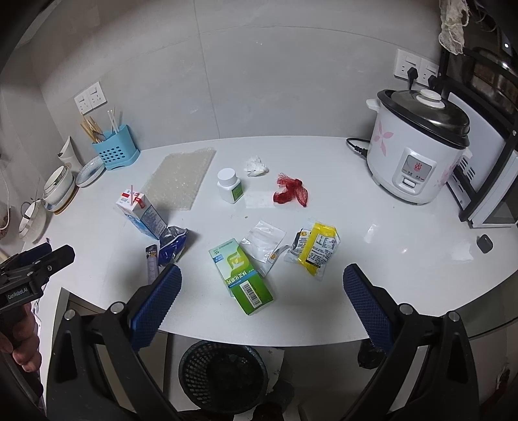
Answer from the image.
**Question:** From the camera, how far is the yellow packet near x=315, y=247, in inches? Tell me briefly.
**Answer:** The range from the camera to the yellow packet near x=315, y=247 is 12.8 inches.

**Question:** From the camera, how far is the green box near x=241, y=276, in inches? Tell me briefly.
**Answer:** The range from the camera to the green box near x=241, y=276 is 11.1 inches.

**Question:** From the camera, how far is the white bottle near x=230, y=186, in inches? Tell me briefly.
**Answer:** The range from the camera to the white bottle near x=230, y=186 is 15.6 inches.

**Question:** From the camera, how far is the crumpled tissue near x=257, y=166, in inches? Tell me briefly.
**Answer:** The range from the camera to the crumpled tissue near x=257, y=166 is 18.5 inches.

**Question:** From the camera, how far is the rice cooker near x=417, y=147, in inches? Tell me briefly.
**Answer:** The range from the camera to the rice cooker near x=417, y=147 is 11.0 inches.

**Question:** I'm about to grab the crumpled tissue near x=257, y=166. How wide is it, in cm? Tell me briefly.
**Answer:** The crumpled tissue near x=257, y=166 measures 4.8 centimetres across.

